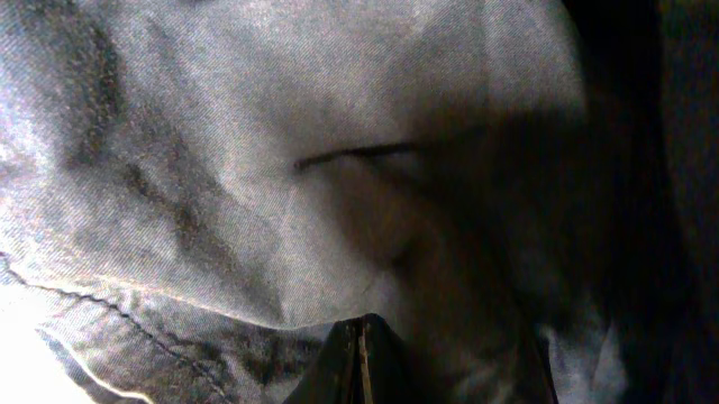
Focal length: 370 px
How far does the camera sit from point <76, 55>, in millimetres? I'd say 75 mm.
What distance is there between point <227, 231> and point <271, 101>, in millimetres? Somewhere around 35 mm.
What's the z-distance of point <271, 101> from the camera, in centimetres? The camera is 9.3 cm from point <271, 101>.
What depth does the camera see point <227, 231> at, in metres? That's 0.094 m.
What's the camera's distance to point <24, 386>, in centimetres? Depth: 8.3 cm.
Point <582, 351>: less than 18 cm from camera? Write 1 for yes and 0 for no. 1
